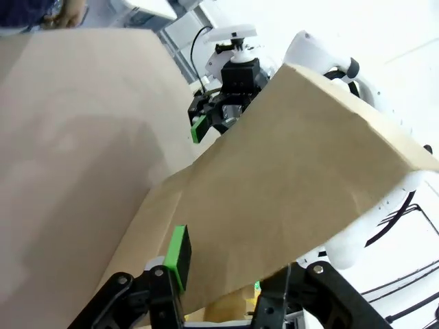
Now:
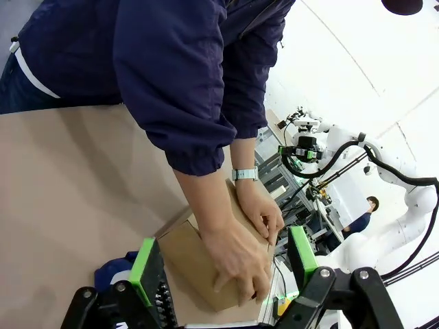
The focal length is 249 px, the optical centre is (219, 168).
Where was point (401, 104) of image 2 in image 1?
[366, 58]
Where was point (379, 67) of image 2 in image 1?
[349, 17]
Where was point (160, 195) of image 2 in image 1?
[71, 218]
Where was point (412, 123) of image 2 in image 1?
[375, 78]
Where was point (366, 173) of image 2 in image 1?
hidden
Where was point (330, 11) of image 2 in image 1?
out of view
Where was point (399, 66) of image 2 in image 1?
[371, 21]
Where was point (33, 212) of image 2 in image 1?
out of view
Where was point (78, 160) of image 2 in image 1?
out of view
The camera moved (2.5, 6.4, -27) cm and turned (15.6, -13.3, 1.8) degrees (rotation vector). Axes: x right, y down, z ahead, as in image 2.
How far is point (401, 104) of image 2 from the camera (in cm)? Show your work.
Match in image 1: (366, 58)
Lens distortion: too large to triangulate
Depth by eye: about 312.6 cm
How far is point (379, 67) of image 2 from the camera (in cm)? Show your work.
Match in image 1: (349, 17)
Lens distortion: too large to triangulate
Depth by eye: about 307.9 cm
